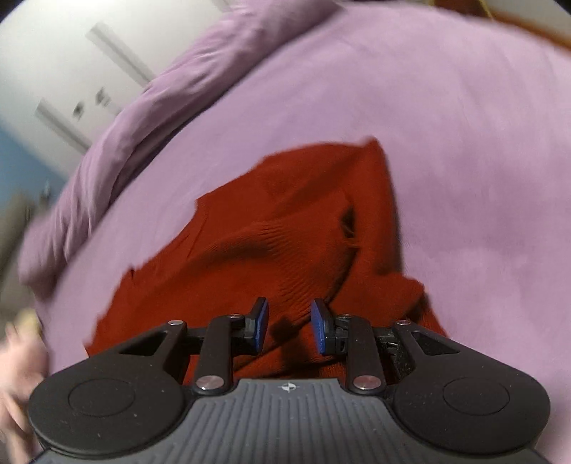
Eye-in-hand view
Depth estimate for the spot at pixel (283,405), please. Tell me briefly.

The spot at pixel (283,405) sits about 4.9 cm away.

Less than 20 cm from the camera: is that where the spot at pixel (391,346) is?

Yes.

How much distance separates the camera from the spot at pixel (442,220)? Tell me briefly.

The spot at pixel (442,220) sits about 14.0 cm away.

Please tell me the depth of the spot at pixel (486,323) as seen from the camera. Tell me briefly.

Roughly 9.8 cm.

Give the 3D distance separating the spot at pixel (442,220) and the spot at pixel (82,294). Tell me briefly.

Looks like 72.0 cm.

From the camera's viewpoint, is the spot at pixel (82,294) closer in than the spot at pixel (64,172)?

Yes.

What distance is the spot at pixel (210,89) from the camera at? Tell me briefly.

Its depth is about 55.9 cm.

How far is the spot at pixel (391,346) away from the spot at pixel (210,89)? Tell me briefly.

About 66.9 cm.

